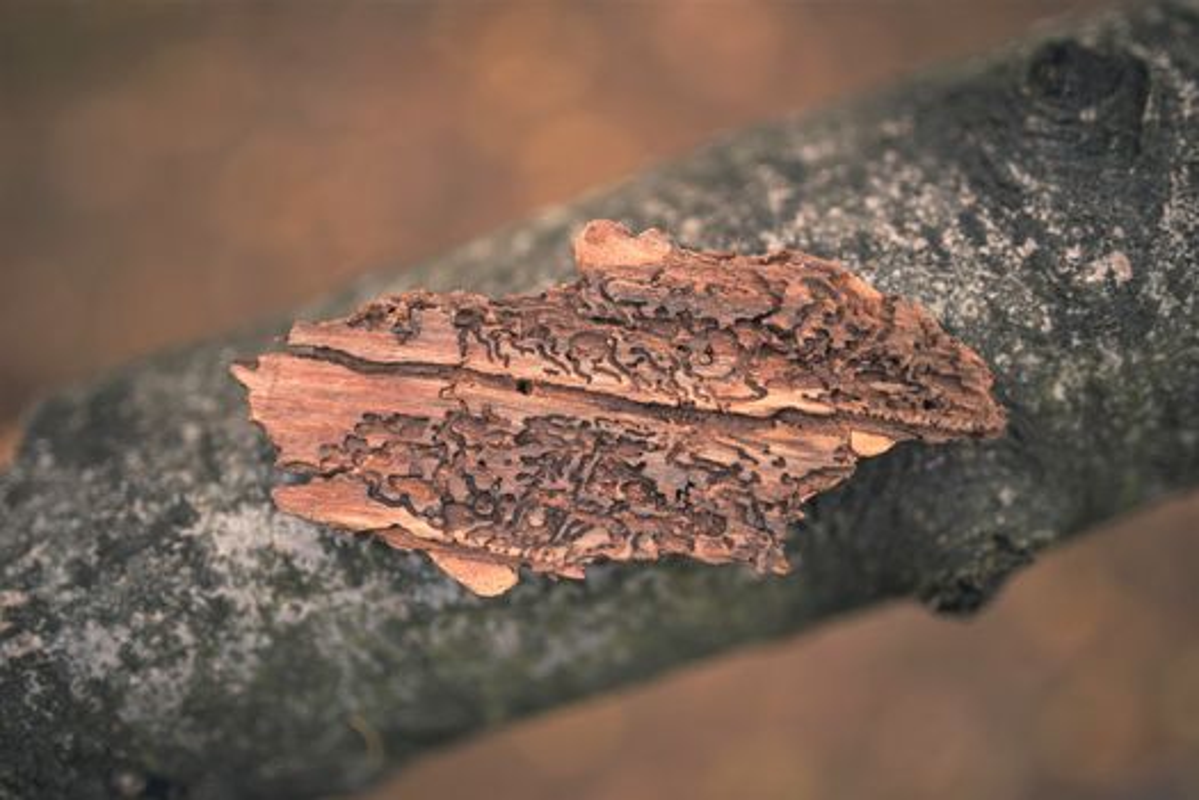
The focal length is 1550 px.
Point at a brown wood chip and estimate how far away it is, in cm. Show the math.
Location: (610, 405)
Edge pixels: (275, 440), (987, 371)
Apparent size = sqrt((987 - 275)^2 + (440 - 371)^2) = 715 px
True size ≈ 11.0 cm
Distance = focal length * true size / apparent size = 1550 * 11.0 / 715 = 23.8 cm
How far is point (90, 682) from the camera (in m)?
0.255
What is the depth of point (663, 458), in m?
0.237
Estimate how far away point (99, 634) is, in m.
0.254
